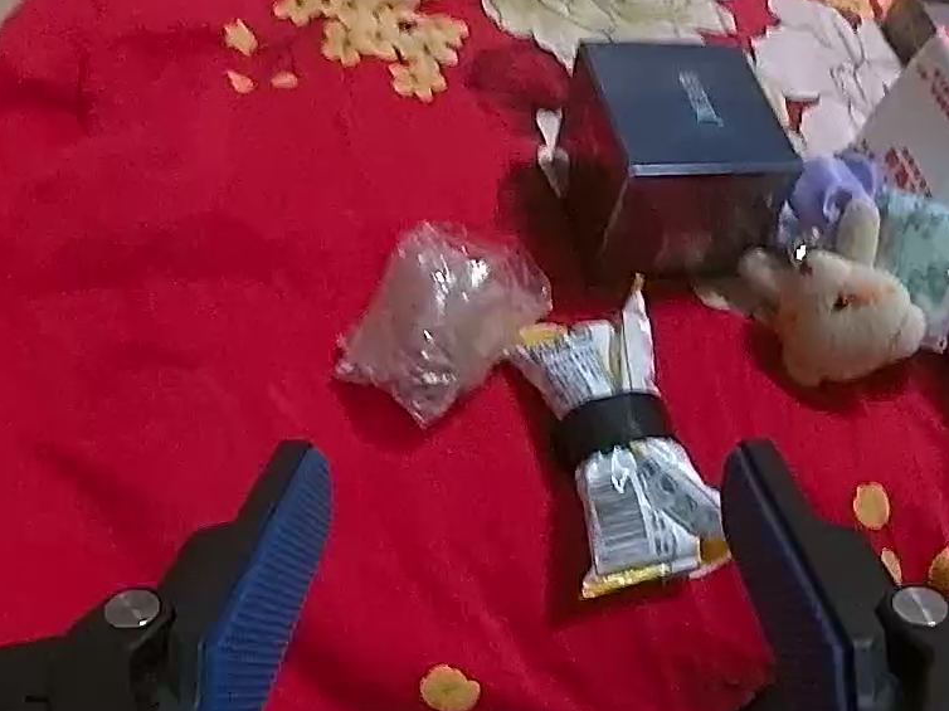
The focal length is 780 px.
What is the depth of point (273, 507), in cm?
9.7
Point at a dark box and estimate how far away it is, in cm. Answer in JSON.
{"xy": [686, 159], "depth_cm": 27.0}
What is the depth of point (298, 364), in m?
0.26
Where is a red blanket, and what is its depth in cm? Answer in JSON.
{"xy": [137, 155], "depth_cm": 29.5}
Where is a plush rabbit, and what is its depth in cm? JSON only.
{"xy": [842, 319], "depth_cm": 27.4}
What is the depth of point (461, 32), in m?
0.37
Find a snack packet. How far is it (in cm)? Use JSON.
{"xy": [628, 454], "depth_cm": 24.2}
